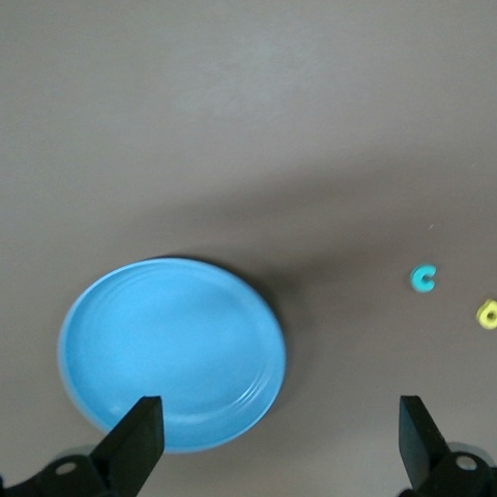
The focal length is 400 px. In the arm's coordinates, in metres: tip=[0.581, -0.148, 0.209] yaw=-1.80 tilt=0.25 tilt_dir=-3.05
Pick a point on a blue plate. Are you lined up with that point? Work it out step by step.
Blue plate: at (171, 353)
Where the gripper would land: (277, 248)
Offset right in the picture ~ -0.104 m
Offset up in the picture ~ -0.096 m
Picture right, in the arm's axes = (cos(yaw), sin(yaw)) = (cos(-1.80), sin(-1.80)) = (-0.227, -0.974)
Picture up, in the arm's axes = (-sin(yaw), cos(yaw)) = (0.974, -0.227)
Move = offset right * picture right + offset up * picture up = -0.104 * (-0.227, -0.974) + (-0.096) * (0.974, -0.227) = (-0.070, 0.123) m
New position = tip + move = (0.581, -0.148) + (-0.070, 0.123) = (0.511, -0.025) m
Length of the move = sqrt((-0.070)**2 + 0.123**2) = 0.142 m
Lined up (within 0.02 m)? 0.142 >= 0.02, so no
